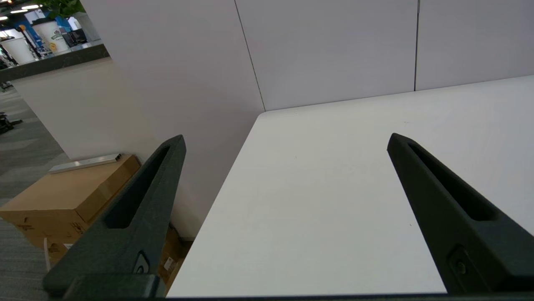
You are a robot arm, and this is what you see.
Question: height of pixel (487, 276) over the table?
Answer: It's 9.3 inches up.

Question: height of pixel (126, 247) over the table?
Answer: Its height is 10.3 inches.

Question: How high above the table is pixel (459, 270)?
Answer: Its height is 9.0 inches.

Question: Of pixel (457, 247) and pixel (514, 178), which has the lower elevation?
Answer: It's pixel (514, 178).

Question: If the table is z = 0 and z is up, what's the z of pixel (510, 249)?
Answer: Its height is 9.5 inches.

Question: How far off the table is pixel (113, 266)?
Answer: Its height is 10.4 inches.

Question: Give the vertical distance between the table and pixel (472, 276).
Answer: It's 9.1 inches up.

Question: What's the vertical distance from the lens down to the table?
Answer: It's 12.2 inches up.

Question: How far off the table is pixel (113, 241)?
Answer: Its height is 10.4 inches.

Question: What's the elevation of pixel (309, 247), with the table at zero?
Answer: It's 0.0 inches up.

